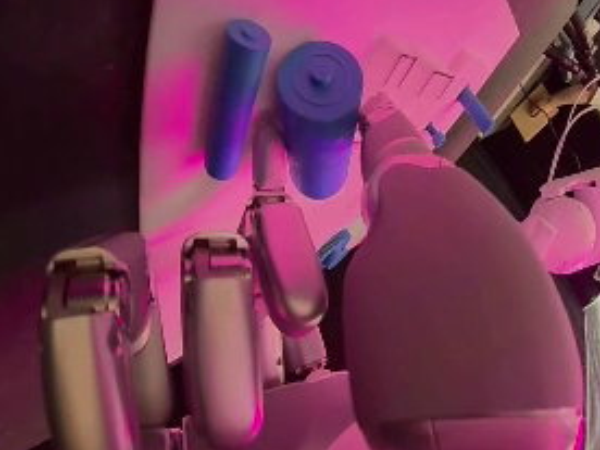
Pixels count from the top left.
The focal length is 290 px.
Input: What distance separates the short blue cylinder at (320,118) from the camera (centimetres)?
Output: The short blue cylinder at (320,118) sits about 11.1 cm away.
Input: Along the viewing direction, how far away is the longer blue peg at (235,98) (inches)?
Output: The camera is 3.5 in from the longer blue peg at (235,98).
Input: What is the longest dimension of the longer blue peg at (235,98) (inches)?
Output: My estimate is 2.0 in.
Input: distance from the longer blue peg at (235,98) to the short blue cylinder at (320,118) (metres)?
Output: 0.035 m or so.
